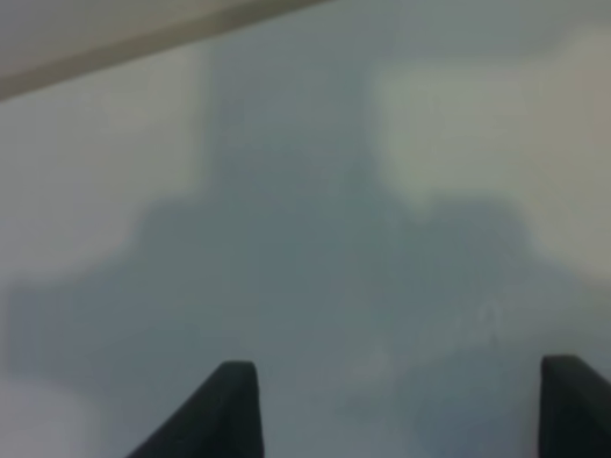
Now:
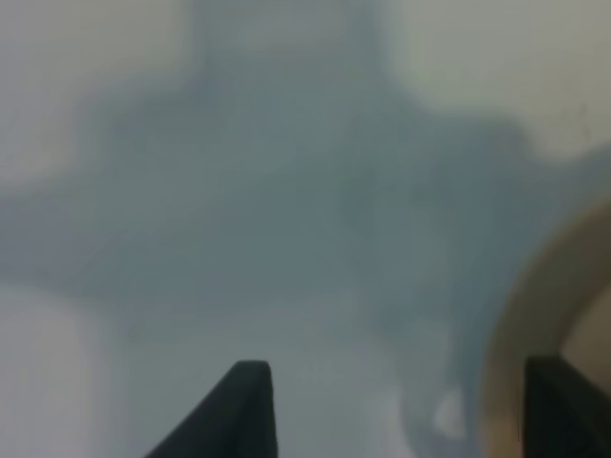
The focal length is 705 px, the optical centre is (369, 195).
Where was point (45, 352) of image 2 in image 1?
out of view
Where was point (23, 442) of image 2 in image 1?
out of view
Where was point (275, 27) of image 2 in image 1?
[205, 238]
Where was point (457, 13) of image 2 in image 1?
[370, 224]
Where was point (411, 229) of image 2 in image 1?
[326, 435]
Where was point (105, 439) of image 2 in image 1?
out of view
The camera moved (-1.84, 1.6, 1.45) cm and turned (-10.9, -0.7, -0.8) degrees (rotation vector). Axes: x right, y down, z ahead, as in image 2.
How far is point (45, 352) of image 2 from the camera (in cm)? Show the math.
In image 1: out of view, so can't triangulate
Estimated depth ≈ 16.2 cm
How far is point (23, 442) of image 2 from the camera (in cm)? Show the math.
In image 1: out of view, so can't triangulate
Estimated depth ≈ 15.9 cm
